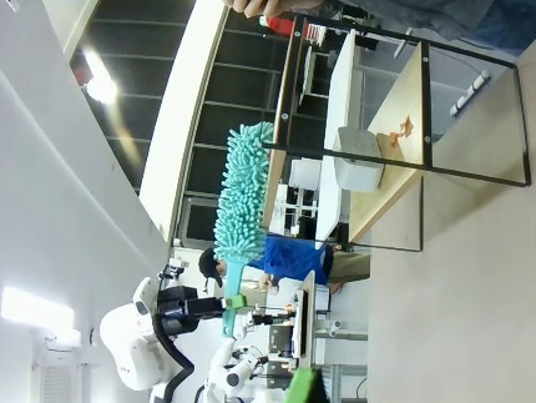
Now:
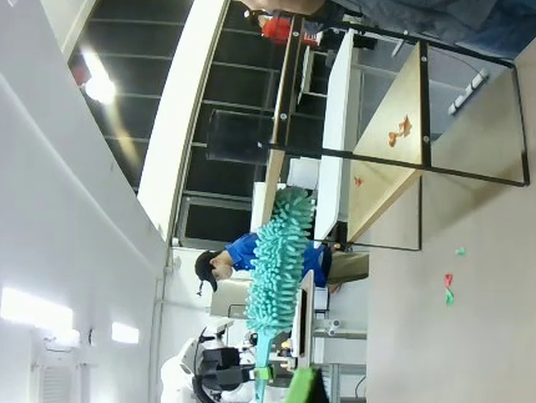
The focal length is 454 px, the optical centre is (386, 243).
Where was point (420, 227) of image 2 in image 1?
[422, 228]
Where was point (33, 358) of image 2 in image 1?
[33, 358]
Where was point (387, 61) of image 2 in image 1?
[388, 62]
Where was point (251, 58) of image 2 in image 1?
[252, 59]
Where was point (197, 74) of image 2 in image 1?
[199, 75]
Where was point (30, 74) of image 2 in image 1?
[32, 74]
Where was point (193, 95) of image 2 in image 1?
[195, 96]
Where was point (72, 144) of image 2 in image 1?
[74, 144]
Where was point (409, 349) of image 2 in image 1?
[410, 350]
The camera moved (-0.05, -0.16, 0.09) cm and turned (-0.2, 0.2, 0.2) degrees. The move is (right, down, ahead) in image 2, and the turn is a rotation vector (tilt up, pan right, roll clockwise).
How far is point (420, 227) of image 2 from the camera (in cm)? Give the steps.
Same point in image 1: (422, 228)
Lens distortion: small
With the camera's turn undone = (422, 228) rotated by (0.2, -0.2, -0.2) degrees = (420, 226)
Parallax in y = 226 - 227 = -1 px, too small to triangulate
Estimated depth ≈ 99.8 cm
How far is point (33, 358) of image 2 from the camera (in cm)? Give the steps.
Same point in image 1: (33, 358)
Lens distortion: too large to triangulate
Estimated depth ≈ 201.6 cm
